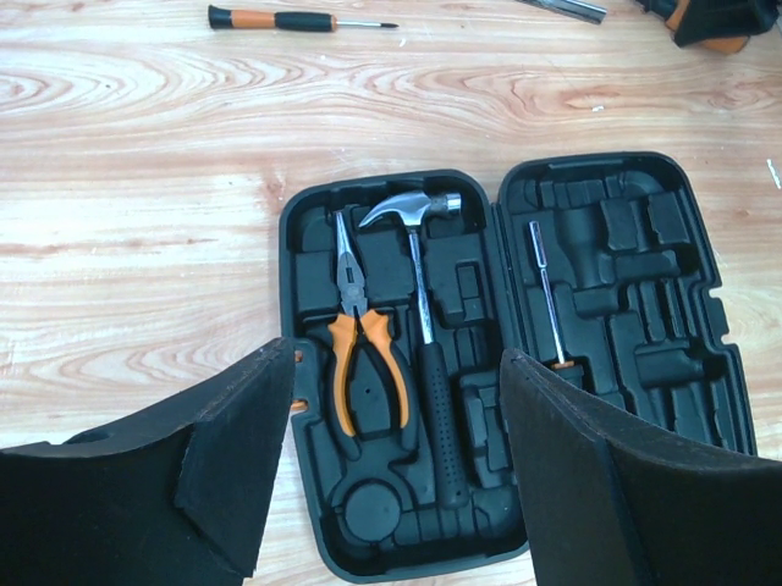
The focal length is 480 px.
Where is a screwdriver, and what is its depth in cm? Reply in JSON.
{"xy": [221, 18], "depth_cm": 35.3}
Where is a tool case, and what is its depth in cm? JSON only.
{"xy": [633, 275], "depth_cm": 34.9}
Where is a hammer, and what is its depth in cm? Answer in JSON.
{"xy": [413, 206], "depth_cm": 32.9}
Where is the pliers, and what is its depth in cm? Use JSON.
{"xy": [343, 329], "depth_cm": 31.0}
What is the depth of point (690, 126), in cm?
38.8
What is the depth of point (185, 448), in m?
0.075
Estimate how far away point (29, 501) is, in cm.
4.8
